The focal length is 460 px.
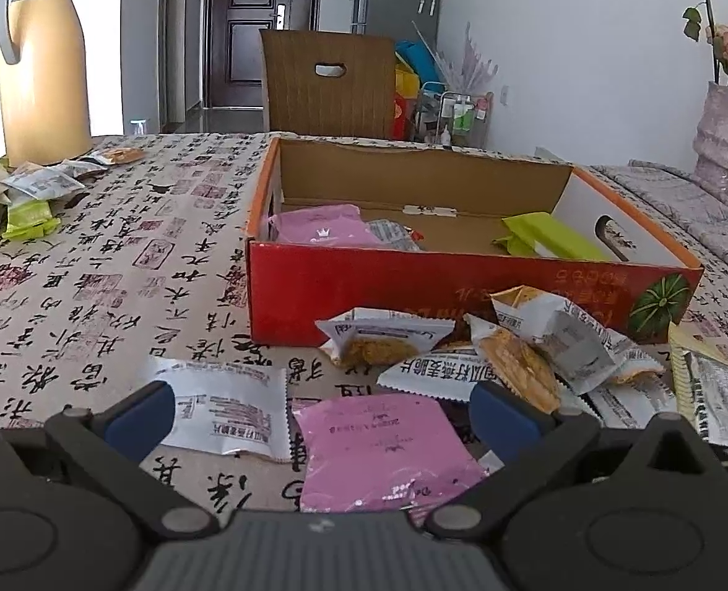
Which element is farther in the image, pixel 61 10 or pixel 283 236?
pixel 61 10

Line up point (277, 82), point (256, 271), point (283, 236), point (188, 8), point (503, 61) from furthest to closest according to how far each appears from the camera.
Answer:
point (188, 8) → point (503, 61) → point (277, 82) → point (283, 236) → point (256, 271)

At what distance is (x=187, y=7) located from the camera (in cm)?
323.4

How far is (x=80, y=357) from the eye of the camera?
0.783 feet

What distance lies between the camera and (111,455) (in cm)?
7.2

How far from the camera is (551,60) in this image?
146.3 centimetres

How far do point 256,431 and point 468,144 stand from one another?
7.259 feet

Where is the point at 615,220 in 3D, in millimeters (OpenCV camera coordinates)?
(241, -68, 392)

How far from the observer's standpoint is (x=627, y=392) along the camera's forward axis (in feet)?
0.775

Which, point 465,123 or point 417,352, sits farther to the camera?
point 465,123

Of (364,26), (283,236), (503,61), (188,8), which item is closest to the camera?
(283,236)

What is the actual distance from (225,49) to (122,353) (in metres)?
4.711

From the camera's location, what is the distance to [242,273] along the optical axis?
341 millimetres

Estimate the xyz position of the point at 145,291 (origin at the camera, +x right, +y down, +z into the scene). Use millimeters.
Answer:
(-155, -2, 304)

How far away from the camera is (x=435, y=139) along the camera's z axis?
214.8 cm

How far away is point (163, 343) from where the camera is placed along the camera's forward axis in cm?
26.2

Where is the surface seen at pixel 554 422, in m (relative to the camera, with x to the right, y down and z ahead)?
(0.045, 0.030, 0.101)

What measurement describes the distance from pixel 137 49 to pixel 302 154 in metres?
2.827

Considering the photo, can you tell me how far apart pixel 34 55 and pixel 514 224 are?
0.617 metres

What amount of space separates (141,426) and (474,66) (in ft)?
8.190

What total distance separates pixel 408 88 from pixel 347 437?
2.631 meters

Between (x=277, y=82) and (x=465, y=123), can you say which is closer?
(x=277, y=82)

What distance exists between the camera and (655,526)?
0.053 m
